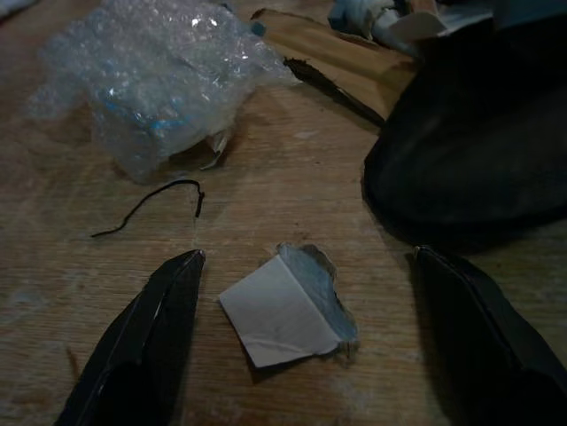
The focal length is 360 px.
Looking through the camera, the spot at [316, 51] is about 0.184 meters away.
distance from the spot at [369, 201] to the spot at [150, 205] is roughly 0.086 meters
The spot at [150, 205] lies at roughly 0.145 meters from the camera.
In the depth comparison of the spot at [233, 335] and the spot at [369, 201], the closer one is the spot at [233, 335].
